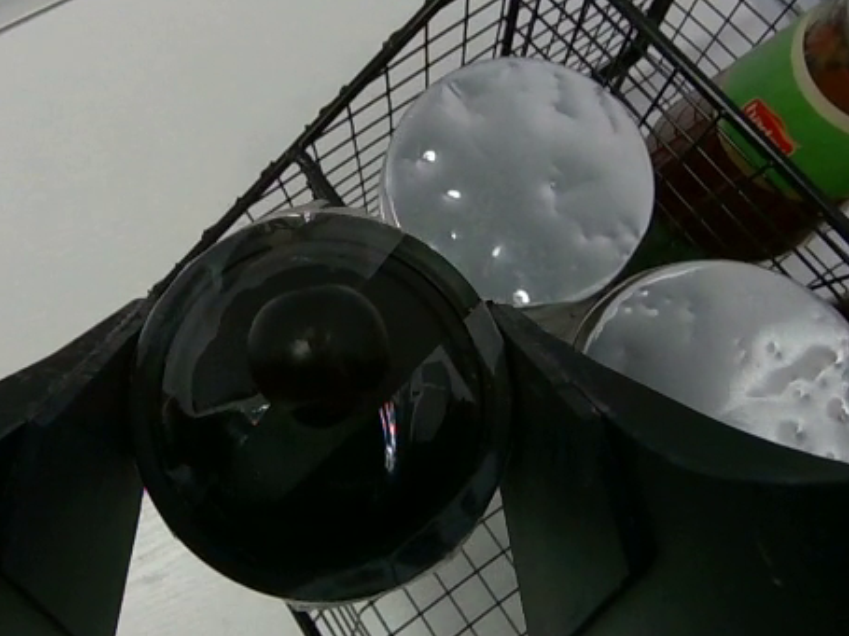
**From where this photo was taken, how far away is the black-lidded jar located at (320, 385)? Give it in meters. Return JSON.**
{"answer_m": 0.106}

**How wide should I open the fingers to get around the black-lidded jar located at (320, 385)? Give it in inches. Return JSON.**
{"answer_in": 2.3}

